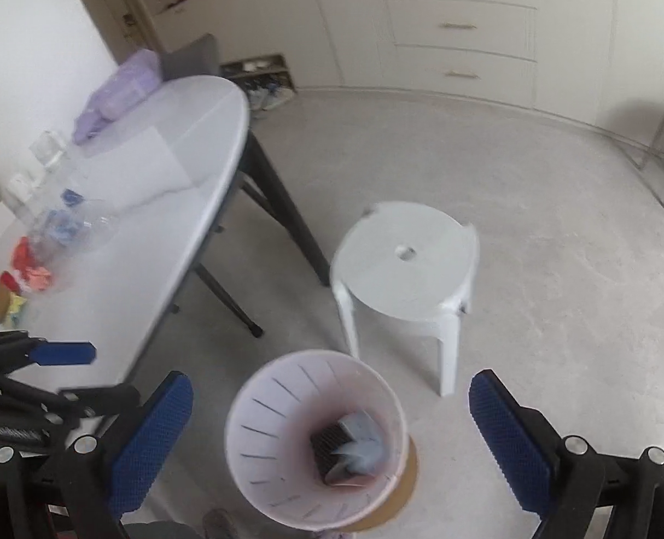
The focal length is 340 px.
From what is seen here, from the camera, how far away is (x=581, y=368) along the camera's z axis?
2.531ft

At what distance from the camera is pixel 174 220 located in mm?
360

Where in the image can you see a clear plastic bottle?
(93, 226)

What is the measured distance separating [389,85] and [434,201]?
1.00m

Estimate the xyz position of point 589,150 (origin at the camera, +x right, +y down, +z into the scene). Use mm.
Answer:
(1286, -608, 1247)

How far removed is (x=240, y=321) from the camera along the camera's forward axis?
1.17 meters

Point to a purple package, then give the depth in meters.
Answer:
[117,92], 0.718 meters

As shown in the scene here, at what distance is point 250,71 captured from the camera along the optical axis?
7.153 feet

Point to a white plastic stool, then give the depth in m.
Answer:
(407, 259), 0.633 m

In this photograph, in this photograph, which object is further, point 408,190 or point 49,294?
point 408,190

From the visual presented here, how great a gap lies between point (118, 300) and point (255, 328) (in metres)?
0.80

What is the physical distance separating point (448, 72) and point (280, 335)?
1602 millimetres

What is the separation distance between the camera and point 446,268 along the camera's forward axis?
600 mm

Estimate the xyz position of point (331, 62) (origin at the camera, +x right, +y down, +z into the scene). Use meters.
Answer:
(-0.003, -1.302, 1.837)

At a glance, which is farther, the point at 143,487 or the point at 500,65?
the point at 500,65

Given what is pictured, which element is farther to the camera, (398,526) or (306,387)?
(398,526)

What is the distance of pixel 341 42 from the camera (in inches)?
65.98

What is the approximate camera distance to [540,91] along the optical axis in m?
1.33

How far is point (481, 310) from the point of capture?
0.97 m

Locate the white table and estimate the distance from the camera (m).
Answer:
(178,160), 0.449 m

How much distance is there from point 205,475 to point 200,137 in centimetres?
95.3
